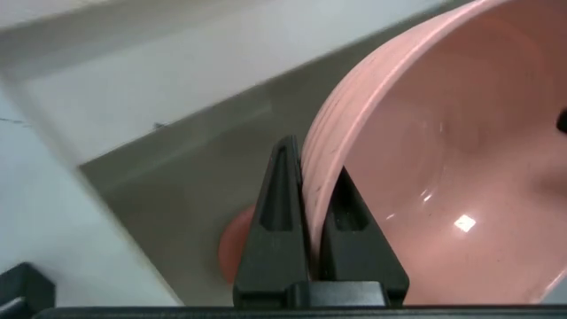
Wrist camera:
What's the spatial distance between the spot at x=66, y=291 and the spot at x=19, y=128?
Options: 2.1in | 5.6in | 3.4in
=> 3.4in
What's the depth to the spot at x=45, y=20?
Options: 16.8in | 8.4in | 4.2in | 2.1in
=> 4.2in
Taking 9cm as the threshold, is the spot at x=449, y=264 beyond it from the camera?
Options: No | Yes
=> Yes
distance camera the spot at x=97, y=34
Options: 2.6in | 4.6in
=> 4.6in
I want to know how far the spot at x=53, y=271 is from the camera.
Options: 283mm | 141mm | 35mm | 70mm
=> 141mm
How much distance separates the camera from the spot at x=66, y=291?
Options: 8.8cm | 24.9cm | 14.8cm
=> 14.8cm
